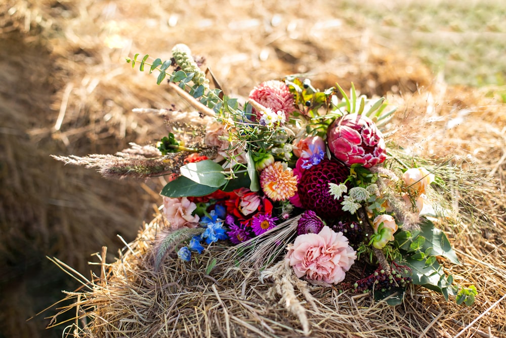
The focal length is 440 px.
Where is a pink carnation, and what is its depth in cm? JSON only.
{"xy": [321, 256], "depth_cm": 48.6}
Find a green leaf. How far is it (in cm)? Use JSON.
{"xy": [185, 188], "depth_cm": 52.8}
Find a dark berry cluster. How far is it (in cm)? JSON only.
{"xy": [384, 279], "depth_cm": 48.4}
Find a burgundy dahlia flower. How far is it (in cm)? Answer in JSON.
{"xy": [321, 188], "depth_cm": 50.6}
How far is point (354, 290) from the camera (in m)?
0.499
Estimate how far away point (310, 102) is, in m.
0.557
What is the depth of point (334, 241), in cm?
49.3
